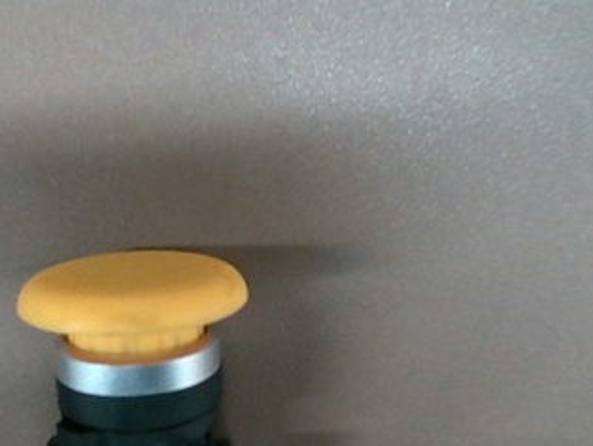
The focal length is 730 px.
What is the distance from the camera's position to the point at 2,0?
0.136m

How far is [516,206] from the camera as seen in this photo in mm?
145

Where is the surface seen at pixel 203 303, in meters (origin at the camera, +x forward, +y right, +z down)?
(0.123, -0.016, 0.014)

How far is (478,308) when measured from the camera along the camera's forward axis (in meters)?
0.147

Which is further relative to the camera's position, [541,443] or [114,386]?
[541,443]

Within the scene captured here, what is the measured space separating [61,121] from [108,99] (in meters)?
0.010

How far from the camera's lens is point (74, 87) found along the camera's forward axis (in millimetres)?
139

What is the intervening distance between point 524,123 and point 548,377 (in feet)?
0.165

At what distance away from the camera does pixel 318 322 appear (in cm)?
14.7

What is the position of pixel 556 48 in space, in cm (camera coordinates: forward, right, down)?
(14.2, 4.7, -3.1)

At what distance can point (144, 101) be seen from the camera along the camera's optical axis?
0.458ft

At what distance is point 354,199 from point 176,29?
1.81 inches

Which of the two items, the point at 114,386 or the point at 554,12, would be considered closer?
the point at 114,386

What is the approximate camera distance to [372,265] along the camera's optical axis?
0.145m

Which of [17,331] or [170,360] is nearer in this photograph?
[170,360]

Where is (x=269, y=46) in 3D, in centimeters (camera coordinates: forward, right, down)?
(14.0, -0.5, -3.2)

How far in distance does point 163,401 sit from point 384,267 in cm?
5.1

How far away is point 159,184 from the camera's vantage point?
0.142 meters

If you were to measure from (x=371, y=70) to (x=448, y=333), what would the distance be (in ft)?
0.174

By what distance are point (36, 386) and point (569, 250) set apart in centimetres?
11.0

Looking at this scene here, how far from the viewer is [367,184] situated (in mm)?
143
